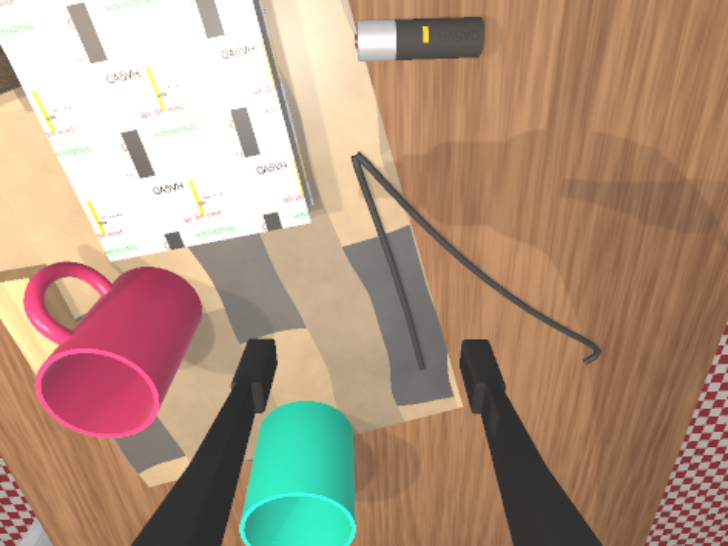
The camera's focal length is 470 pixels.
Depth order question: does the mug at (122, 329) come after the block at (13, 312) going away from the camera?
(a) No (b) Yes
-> (a) No
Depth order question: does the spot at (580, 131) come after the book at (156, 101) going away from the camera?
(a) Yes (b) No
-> (a) Yes
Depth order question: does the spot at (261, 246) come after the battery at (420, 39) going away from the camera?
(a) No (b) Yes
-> (b) Yes
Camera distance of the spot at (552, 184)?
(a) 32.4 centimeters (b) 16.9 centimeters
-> (a) 32.4 centimeters
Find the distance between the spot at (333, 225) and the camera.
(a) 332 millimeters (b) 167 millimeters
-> (a) 332 millimeters
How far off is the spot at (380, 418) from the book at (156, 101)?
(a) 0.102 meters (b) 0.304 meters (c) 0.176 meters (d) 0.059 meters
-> (b) 0.304 meters
